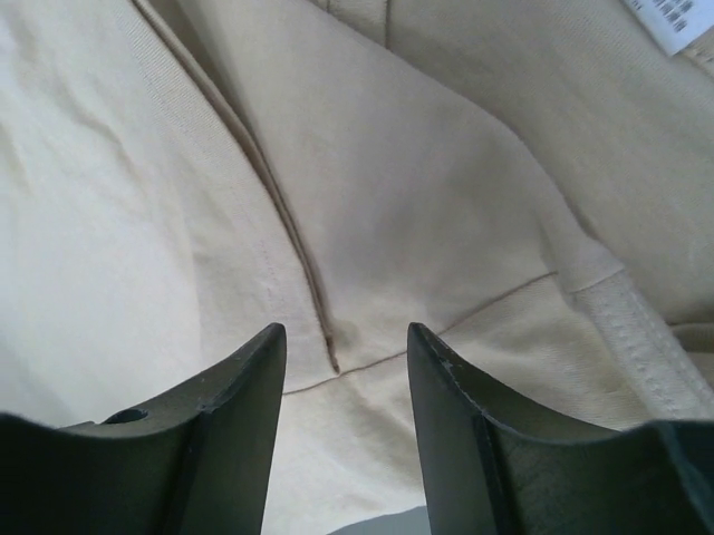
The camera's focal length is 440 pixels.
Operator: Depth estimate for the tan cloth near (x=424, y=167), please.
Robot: About 132 millimeters from the camera.
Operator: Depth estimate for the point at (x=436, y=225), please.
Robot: About 139 millimeters from the camera.
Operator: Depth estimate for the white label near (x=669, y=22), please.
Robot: About 90 millimeters from the camera.
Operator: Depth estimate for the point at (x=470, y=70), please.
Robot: About 114 millimeters from the camera.
